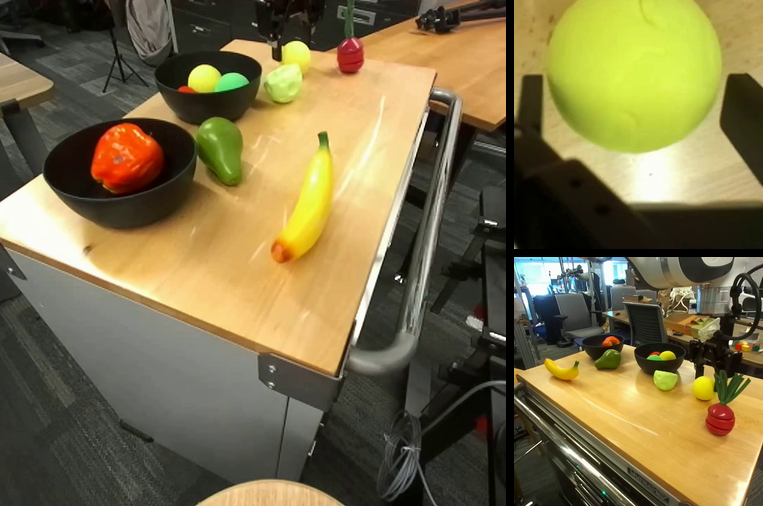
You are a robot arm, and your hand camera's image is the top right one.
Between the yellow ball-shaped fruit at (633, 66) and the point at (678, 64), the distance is 14 millimetres.
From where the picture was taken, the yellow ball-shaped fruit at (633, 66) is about 139 millimetres away.
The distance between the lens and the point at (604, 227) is 81 millimetres.
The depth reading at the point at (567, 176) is 93 millimetres.
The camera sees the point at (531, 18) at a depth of 178 millimetres.
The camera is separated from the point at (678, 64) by 142 millimetres.
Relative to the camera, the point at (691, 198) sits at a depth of 228 millimetres.
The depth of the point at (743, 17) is 188 millimetres.
